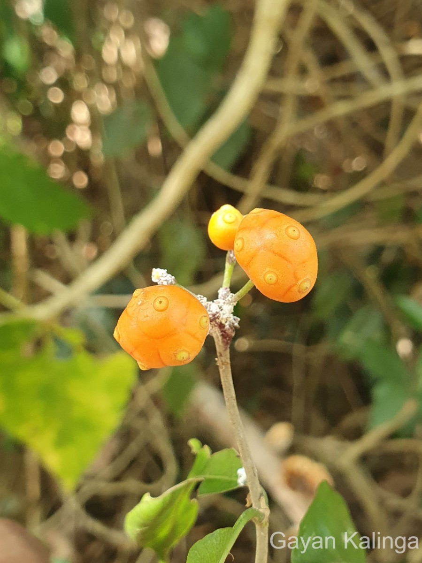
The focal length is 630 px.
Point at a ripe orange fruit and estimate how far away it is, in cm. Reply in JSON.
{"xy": [162, 327], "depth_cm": 6.8}
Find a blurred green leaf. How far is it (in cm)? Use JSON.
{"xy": [195, 65], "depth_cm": 24.6}
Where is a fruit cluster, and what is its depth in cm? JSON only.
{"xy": [183, 313], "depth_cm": 6.9}
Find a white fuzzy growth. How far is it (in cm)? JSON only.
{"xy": [221, 309], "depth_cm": 7.6}
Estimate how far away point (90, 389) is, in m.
0.173
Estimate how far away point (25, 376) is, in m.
0.171
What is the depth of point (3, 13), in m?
0.230
